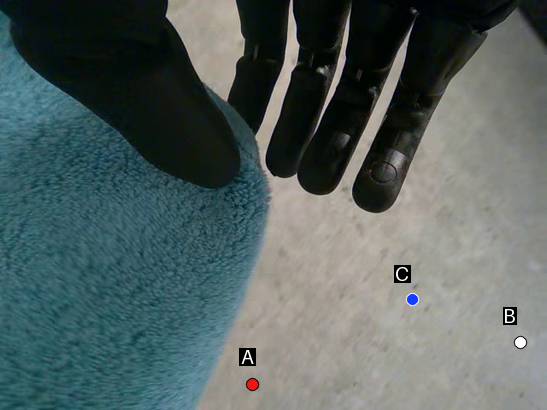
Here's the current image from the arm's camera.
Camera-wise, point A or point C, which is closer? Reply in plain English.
Point A sits closer.
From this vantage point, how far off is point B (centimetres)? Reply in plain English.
Its depth is about 66.4 cm.
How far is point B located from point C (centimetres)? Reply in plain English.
Roughly 25.8 cm.
